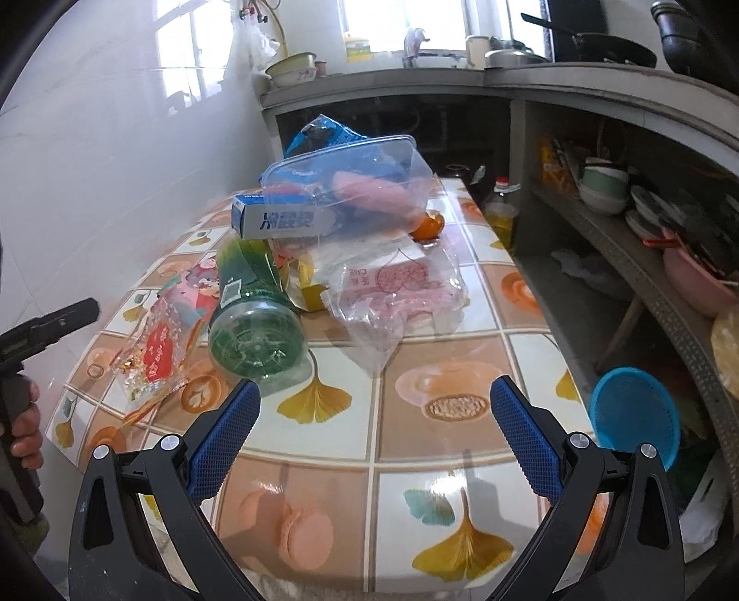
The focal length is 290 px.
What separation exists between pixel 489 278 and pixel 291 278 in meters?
0.190

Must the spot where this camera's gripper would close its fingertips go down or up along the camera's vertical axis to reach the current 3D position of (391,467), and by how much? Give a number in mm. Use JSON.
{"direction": "down", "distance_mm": 55}

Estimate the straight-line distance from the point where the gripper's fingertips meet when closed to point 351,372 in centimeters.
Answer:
7.5

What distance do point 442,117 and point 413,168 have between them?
1271mm

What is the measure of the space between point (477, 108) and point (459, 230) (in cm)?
123.0

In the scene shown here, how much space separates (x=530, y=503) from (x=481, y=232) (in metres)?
0.309

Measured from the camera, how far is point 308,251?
0.921ft

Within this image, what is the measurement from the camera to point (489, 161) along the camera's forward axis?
1.282 metres

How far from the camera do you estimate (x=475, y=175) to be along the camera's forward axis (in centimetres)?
118.8

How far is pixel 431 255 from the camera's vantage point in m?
0.249

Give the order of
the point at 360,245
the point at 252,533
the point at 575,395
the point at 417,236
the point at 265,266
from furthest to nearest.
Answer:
the point at 417,236, the point at 360,245, the point at 265,266, the point at 575,395, the point at 252,533

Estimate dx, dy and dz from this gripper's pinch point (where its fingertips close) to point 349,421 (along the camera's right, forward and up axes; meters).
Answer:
(-0.018, 0.040, -0.038)

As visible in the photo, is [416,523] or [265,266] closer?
[416,523]

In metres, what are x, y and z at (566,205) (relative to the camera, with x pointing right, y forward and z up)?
(0.582, 0.687, 0.305)

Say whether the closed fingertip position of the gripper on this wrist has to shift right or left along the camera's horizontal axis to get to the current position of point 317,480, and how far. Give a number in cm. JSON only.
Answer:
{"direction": "left", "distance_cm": 3.5}

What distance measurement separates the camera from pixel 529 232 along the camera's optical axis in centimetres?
101.6

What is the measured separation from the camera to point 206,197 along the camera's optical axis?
2.087 feet

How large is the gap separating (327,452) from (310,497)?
3.1 centimetres

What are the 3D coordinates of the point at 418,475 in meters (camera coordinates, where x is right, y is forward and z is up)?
(0.023, 0.136, -0.095)

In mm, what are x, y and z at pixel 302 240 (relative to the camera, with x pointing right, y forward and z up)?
(-73, 268, 63)

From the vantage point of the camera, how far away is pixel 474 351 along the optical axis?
199 mm

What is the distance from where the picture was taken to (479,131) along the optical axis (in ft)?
3.926

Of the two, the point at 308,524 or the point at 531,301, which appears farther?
the point at 531,301

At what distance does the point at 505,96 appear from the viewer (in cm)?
81.0

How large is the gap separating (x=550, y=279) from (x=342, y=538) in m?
1.135

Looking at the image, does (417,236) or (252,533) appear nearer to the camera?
(252,533)

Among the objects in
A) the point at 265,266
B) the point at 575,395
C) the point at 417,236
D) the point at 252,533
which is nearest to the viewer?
the point at 252,533
